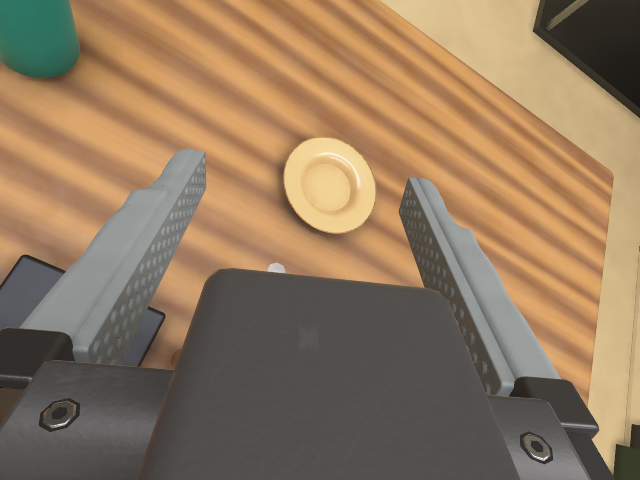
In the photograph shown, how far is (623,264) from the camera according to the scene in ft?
6.516

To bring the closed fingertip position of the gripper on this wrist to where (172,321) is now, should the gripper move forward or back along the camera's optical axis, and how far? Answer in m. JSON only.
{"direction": "forward", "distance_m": 0.195}

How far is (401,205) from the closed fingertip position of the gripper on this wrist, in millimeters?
41

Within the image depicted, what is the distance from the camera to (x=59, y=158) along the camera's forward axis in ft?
1.166

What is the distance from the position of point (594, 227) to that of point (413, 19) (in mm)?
1511

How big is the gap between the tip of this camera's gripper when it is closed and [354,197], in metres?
0.290

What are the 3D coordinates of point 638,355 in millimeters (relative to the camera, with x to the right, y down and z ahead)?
(1478, 536, 1883)

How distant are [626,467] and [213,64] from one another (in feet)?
6.939

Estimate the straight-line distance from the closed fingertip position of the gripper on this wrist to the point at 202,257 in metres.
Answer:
0.245

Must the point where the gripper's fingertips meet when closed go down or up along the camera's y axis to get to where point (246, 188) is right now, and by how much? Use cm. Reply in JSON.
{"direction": "up", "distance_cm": 2.9}

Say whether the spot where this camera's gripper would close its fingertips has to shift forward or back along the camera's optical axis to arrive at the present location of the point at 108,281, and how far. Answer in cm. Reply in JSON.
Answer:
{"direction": "back", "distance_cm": 7.7}

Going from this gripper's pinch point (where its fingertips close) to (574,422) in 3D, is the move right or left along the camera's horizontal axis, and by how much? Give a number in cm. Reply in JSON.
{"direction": "right", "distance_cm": 5.3}

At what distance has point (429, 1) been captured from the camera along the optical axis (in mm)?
1856

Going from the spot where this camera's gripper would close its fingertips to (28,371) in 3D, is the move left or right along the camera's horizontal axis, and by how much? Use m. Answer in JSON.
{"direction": "left", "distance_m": 0.042}

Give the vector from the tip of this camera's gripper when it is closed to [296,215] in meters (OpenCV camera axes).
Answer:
(-0.019, -0.002, 0.264)

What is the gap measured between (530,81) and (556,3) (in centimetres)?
56.2

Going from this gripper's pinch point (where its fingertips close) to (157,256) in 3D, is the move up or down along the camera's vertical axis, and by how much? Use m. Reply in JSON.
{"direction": "down", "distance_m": 0.028}

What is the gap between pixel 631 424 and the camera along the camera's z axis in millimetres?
1768

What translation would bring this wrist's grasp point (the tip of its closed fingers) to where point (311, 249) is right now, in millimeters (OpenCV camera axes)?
(-4, 34, 262)

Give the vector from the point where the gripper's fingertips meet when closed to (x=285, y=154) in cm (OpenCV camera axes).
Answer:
(-3.2, -7.0, 27.5)
